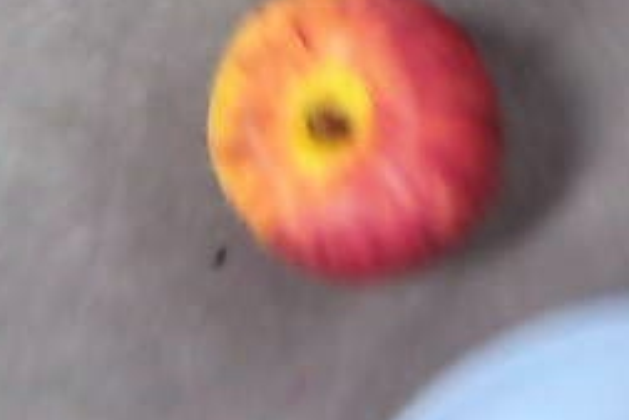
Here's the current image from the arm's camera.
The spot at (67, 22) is 0.0 inches above the tabletop.
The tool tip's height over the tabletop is 6.5 inches.
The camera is 11.7 inches above the tabletop.
